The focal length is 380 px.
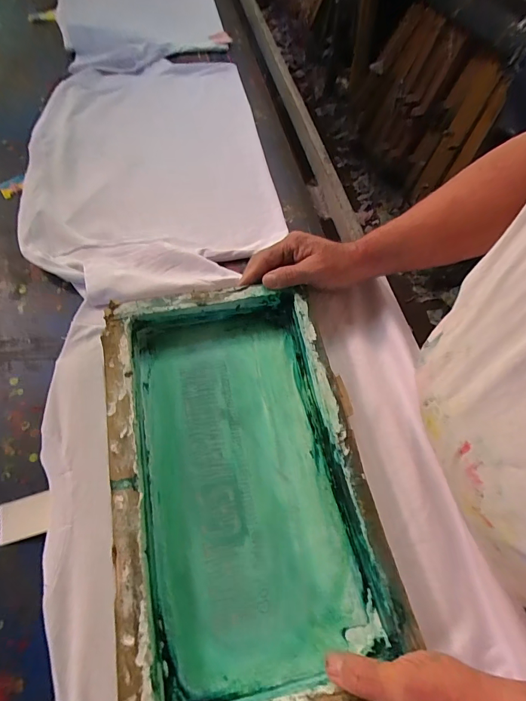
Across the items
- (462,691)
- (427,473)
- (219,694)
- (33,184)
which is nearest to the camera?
(462,691)

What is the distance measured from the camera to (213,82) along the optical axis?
0.751 metres

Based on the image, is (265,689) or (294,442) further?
(294,442)

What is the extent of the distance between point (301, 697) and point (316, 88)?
2855mm

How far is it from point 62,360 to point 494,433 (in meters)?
0.450

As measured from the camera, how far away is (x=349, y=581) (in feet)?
1.176

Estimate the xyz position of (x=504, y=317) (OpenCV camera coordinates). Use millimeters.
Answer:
(180, -25, 283)

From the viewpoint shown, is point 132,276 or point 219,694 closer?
point 219,694

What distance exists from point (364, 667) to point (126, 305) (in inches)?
15.64

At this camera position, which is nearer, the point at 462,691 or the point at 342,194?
the point at 462,691

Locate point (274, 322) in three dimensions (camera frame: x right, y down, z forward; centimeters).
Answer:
(1.5, -3.6, 48.3)

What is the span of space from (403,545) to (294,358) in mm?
226

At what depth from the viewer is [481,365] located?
30.2cm

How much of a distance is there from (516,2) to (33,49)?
1275 millimetres

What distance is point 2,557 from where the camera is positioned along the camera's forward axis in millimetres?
372

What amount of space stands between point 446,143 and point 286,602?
1.500 metres

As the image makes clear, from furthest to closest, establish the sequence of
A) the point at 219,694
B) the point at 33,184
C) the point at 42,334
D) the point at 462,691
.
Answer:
1. the point at 33,184
2. the point at 42,334
3. the point at 219,694
4. the point at 462,691

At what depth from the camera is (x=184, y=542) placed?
0.364 metres

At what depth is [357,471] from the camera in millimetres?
365

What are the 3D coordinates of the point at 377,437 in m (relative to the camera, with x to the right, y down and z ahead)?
(0.126, 0.096, 0.419)

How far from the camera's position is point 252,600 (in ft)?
1.132

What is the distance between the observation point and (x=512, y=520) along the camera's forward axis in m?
0.282

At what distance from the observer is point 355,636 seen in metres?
0.339
